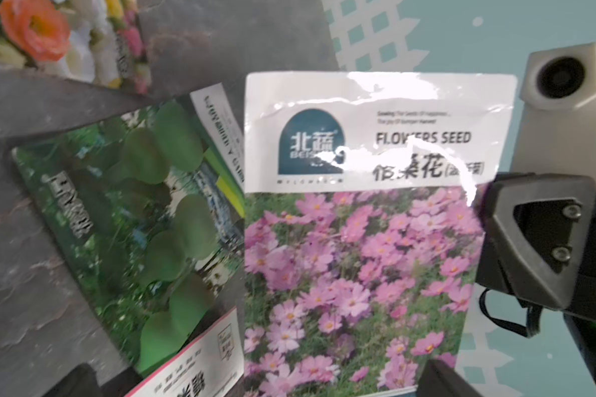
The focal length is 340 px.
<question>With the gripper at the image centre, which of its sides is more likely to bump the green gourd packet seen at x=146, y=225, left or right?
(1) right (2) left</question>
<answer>2</answer>
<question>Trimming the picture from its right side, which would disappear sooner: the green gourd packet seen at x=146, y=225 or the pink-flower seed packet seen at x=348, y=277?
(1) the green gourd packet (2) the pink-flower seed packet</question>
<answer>2</answer>
